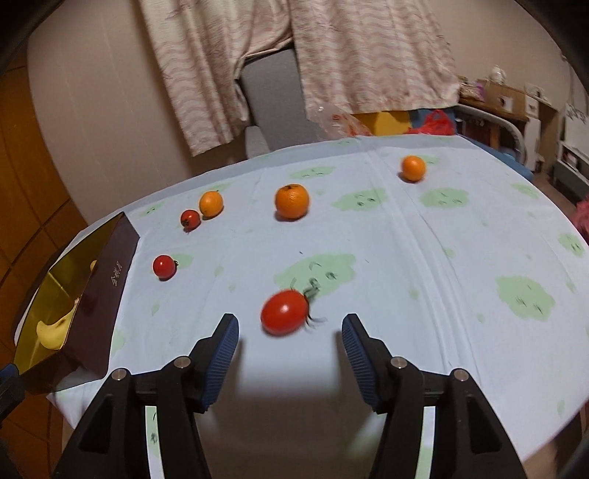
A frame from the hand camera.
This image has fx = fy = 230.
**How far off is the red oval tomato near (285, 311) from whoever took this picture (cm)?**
About 13.8 centimetres from the camera.

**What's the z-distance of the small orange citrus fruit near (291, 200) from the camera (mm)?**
Somewhere near 235 millimetres.

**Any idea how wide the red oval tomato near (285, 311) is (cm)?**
3.4 centimetres or so.

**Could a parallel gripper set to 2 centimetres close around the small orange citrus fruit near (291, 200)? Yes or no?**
No.

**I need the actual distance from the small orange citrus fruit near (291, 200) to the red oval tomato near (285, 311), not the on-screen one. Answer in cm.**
Roughly 13.6 centimetres.

